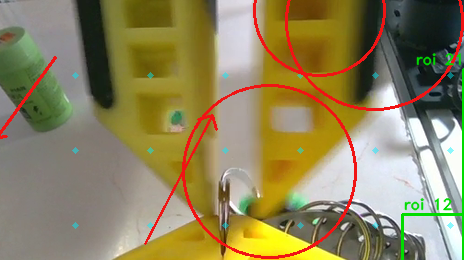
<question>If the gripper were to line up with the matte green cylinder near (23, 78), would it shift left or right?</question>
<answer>left</answer>
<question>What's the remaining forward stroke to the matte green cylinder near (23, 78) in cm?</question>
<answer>26.0 centimetres</answer>
